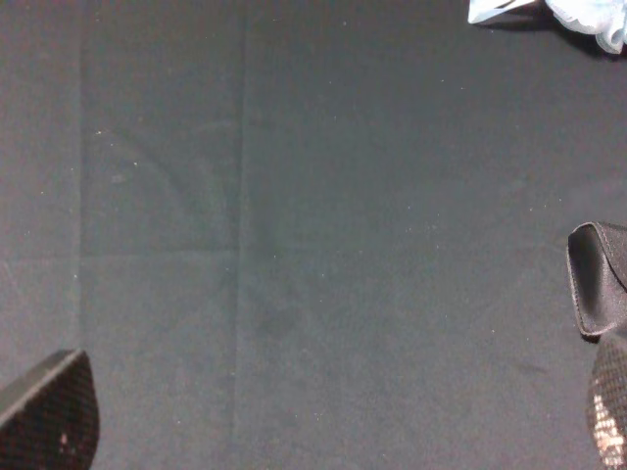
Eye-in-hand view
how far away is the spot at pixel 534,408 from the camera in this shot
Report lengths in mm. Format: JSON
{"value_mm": 355}
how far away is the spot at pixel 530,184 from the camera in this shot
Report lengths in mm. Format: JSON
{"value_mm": 438}
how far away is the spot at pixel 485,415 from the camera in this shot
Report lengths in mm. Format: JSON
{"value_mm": 352}
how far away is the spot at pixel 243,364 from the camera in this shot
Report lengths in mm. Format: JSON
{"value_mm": 360}
